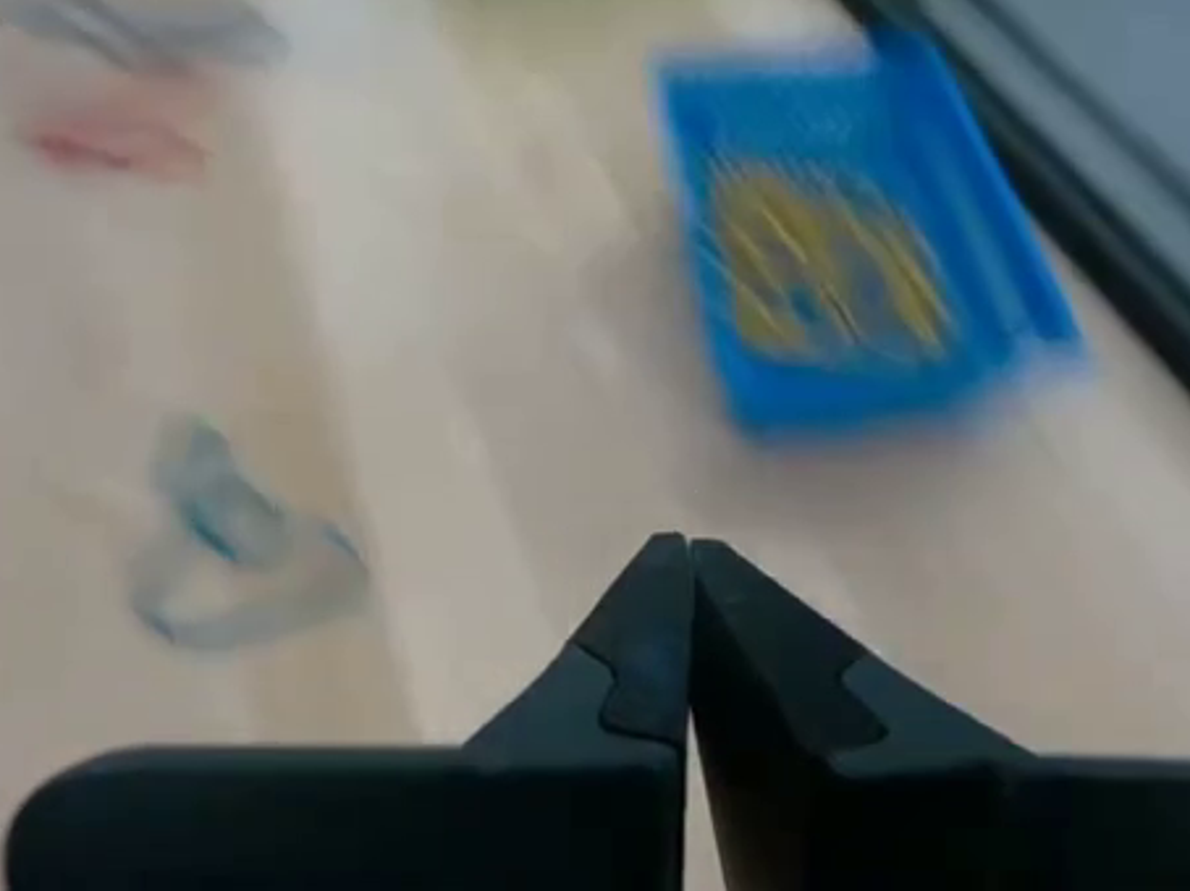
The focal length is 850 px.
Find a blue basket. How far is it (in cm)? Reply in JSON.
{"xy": [882, 300], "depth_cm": 32.9}
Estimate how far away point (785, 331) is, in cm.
32.3
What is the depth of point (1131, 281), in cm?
32.7
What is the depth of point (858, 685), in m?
0.07
